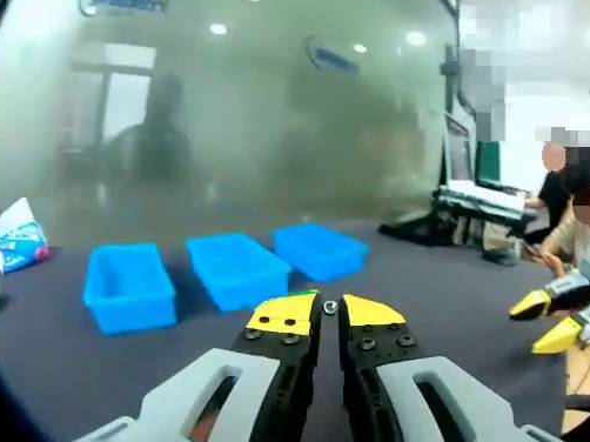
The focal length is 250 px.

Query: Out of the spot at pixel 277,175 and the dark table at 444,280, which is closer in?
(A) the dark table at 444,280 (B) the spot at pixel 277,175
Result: A
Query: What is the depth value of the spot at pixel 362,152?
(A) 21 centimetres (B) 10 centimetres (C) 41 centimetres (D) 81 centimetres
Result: D
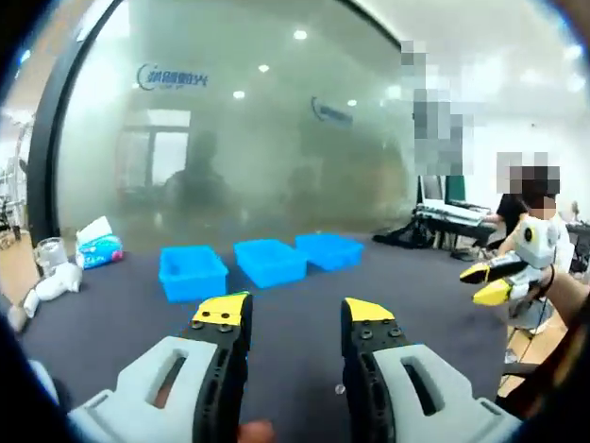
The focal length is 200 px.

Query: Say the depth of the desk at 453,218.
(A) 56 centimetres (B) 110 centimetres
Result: A
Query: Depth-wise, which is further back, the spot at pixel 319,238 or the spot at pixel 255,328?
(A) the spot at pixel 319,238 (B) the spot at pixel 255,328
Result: A
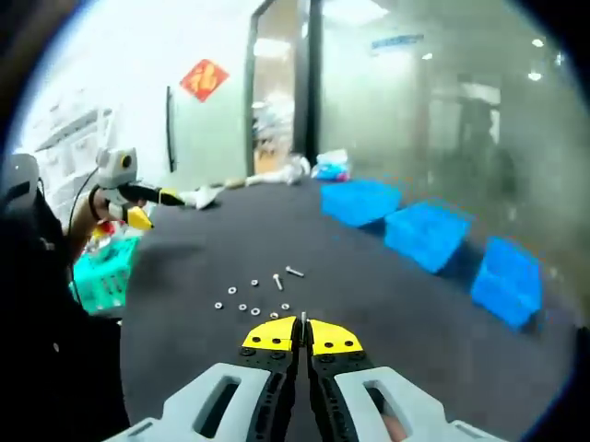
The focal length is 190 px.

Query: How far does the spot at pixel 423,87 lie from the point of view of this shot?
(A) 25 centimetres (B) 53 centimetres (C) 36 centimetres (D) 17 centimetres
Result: C
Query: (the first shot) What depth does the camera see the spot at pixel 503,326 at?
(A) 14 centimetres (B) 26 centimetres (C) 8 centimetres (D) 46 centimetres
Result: B
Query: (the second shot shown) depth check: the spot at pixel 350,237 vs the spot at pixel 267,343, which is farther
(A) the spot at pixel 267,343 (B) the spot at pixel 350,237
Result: B
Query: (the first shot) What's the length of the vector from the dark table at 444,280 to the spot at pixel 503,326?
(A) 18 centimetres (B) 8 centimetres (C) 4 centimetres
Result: A
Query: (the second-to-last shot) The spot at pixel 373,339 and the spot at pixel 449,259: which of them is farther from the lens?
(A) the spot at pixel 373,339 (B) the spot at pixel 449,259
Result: B
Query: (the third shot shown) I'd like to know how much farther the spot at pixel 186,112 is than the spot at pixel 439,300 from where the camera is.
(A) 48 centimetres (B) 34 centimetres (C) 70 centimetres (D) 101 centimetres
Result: D
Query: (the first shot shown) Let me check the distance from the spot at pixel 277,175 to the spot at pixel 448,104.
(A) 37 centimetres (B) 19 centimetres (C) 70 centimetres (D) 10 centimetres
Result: C
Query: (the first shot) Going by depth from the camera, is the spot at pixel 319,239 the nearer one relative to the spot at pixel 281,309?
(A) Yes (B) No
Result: B
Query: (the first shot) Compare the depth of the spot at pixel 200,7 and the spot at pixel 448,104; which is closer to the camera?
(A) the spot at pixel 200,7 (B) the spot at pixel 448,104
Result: A
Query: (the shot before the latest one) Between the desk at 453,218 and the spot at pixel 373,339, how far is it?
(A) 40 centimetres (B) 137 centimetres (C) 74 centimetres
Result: C
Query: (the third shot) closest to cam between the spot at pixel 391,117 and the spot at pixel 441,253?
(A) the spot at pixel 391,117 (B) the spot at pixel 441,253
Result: B
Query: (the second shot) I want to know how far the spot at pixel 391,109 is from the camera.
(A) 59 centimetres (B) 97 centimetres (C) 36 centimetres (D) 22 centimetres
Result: B
